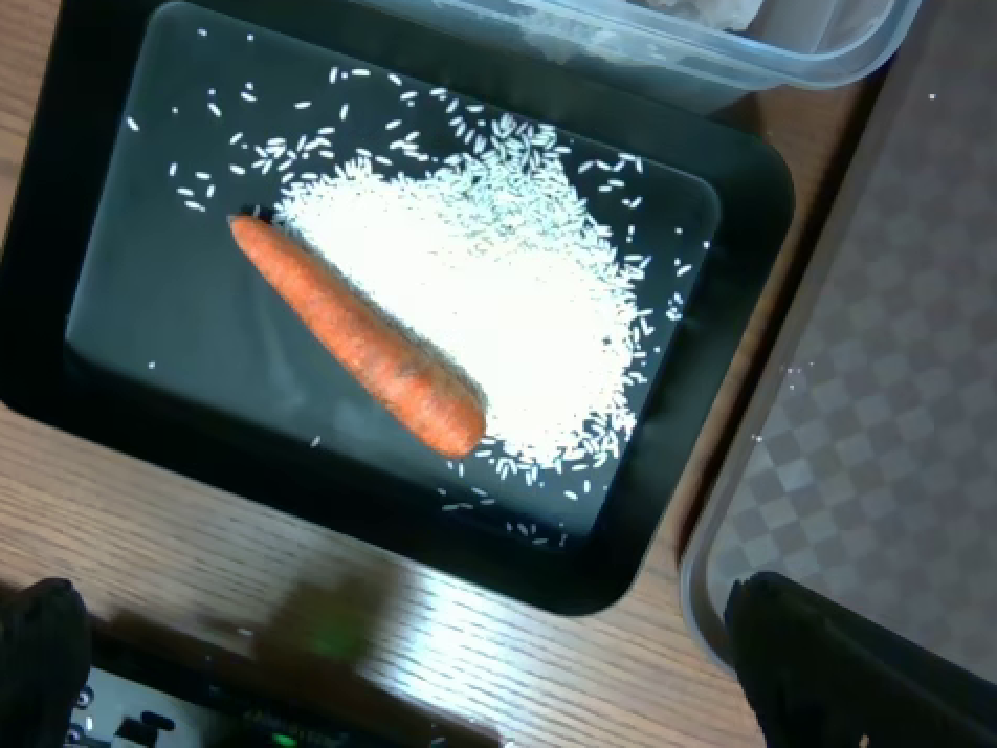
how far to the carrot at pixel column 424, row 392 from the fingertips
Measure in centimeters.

17.4 centimeters

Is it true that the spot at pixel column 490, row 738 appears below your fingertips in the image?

yes

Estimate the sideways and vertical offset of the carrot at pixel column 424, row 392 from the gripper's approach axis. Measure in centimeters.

right by 0.9 centimeters, then down by 5.2 centimeters

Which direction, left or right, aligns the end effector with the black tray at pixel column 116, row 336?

left

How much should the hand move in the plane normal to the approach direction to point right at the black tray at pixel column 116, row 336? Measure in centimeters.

left by 12.7 centimeters, then down by 4.6 centimeters

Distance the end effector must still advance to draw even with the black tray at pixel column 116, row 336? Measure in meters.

0.207 meters

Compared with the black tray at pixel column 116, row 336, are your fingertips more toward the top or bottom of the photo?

bottom

